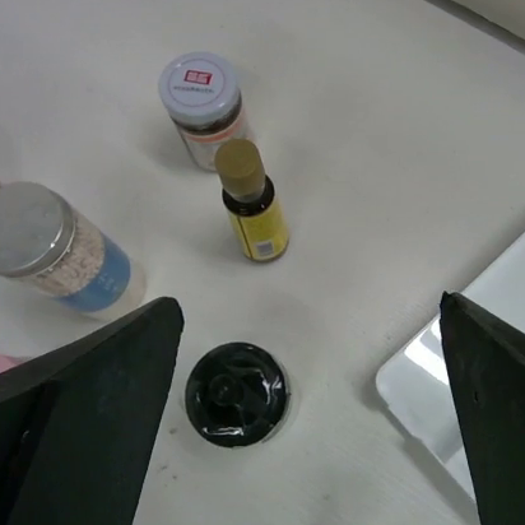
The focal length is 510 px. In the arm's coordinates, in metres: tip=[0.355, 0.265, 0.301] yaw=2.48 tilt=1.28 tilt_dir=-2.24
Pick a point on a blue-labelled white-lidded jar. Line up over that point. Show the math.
Blue-labelled white-lidded jar: at (28, 236)
Spot straight below the gripper: (317, 400)
Gap right in the picture ≈ -0.164 m
Gap up in the picture ≈ 0.077 m
Picture right, in the arm's axes = (cos(yaw), sin(yaw)) = (cos(2.48), sin(2.48)) = (-0.789, 0.614)
Picture up, in the arm's axes = (-sin(yaw), cos(yaw)) = (-0.614, -0.789)
Move = gap right * picture right + gap up * picture up = -0.164 * (-0.789, 0.614) + 0.077 * (-0.614, -0.789) = (0.082, -0.161) m
Goal = tip + move = (0.355, 0.265) + (0.082, -0.161) = (0.437, 0.104) m
Length of the move = sqrt(0.082^2 + (-0.161)^2) = 0.181 m
Already lined up (within 0.02 m)? 0.181 >= 0.02, so no
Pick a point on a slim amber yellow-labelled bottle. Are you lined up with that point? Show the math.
Slim amber yellow-labelled bottle: at (250, 199)
Spot straight below the gripper: (317, 400)
Gap right in the picture ≈ -0.042 m
Gap up in the picture ≈ 0.116 m
Picture right, in the arm's axes = (cos(yaw), sin(yaw)) = (cos(2.48), sin(2.48)) = (-0.789, 0.614)
Picture up, in the arm's axes = (-sin(yaw), cos(yaw)) = (-0.614, -0.789)
Move = gap right * picture right + gap up * picture up = -0.042 * (-0.789, 0.614) + 0.116 * (-0.614, -0.789) = (-0.038, -0.117) m
Goal = tip + move = (0.355, 0.265) + (-0.038, -0.117) = (0.317, 0.148) m
Length of the move = sqrt((-0.038)^2 + (-0.117)^2) = 0.123 m
Lined up (within 0.02 m)? 0.123 >= 0.02, so no
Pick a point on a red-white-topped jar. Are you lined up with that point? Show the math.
Red-white-topped jar: at (199, 87)
Spot straight below the gripper: (317, 400)
Gap right in the picture ≈ -0.089 m
Gap up in the picture ≈ 0.222 m
Picture right, in the arm's axes = (cos(yaw), sin(yaw)) = (cos(2.48), sin(2.48)) = (-0.789, 0.614)
Picture up, in the arm's axes = (-sin(yaw), cos(yaw)) = (-0.614, -0.789)
Move = gap right * picture right + gap up * picture up = -0.089 * (-0.789, 0.614) + 0.222 * (-0.614, -0.789) = (-0.066, -0.230) m
Goal = tip + move = (0.355, 0.265) + (-0.066, -0.230) = (0.289, 0.035) m
Length of the move = sqrt((-0.066)^2 + (-0.230)^2) = 0.239 m
Lined up (within 0.02 m)? 0.239 >= 0.02, so no
